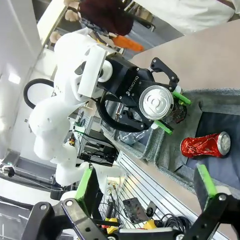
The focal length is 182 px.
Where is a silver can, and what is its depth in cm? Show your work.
Position in the image: (156, 101)
Endpoints: (139, 102), (173, 102)
Apparent size = 173 - 139 = 34 px
Real size ≈ 5.6 cm
Distance from the camera = focal length * real size / apparent size = 182 * 5.6 / 34 = 30.0 cm
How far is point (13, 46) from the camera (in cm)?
268.8
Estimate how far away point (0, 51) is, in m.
2.227
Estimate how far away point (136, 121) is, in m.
0.334
